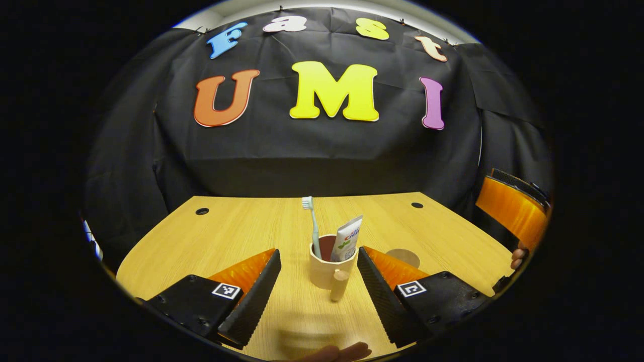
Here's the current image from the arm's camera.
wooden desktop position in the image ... <227, 236>
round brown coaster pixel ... <404, 257>
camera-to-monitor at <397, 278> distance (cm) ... not visible
